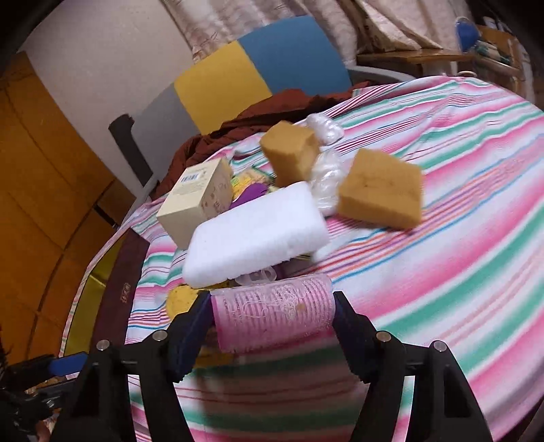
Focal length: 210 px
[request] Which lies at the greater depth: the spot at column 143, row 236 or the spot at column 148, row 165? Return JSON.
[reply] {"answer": "spot at column 148, row 165"}
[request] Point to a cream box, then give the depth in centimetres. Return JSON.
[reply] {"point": [196, 204], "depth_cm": 16.6}
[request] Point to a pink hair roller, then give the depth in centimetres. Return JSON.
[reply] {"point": [274, 315], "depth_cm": 9.8}
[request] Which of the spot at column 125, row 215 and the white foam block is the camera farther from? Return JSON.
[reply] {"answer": "spot at column 125, row 215"}
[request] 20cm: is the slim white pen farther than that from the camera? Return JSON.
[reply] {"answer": null}
